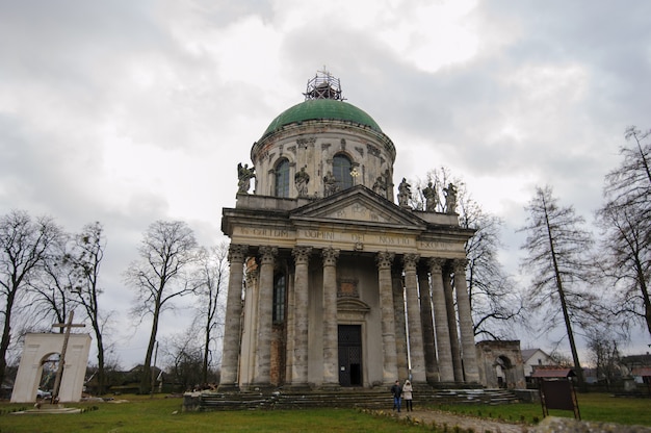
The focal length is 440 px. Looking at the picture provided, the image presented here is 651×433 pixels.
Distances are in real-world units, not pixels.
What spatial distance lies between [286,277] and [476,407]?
37.4ft

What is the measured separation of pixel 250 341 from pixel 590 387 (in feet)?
73.2

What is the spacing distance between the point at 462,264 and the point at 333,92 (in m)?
19.9

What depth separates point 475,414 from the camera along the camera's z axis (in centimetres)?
1511

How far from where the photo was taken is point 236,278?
66.8ft

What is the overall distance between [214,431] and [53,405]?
10.6m

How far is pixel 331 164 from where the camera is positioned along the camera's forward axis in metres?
27.5

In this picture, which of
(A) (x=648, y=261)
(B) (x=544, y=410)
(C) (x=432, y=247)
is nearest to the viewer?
(B) (x=544, y=410)

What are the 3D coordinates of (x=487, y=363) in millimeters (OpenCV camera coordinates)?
(9478, 8625, 25641)

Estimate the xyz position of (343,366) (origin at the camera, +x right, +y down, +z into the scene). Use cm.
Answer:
(95, 781, 2273)

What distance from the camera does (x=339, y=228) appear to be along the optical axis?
2212 centimetres

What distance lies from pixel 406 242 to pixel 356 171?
19.1 ft

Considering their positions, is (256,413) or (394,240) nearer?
(256,413)

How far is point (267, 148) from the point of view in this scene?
2934 centimetres

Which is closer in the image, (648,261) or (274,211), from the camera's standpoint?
(648,261)

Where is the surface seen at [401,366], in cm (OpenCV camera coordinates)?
(372, 731, 2128)

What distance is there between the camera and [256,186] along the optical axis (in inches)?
1165

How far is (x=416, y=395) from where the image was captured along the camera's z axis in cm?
1941

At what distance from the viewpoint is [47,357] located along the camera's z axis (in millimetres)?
25672

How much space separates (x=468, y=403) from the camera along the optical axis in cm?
1931

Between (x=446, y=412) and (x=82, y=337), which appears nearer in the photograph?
(x=446, y=412)

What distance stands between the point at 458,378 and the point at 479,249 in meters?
9.24

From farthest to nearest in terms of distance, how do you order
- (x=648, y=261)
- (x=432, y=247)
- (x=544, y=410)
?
1. (x=432, y=247)
2. (x=648, y=261)
3. (x=544, y=410)
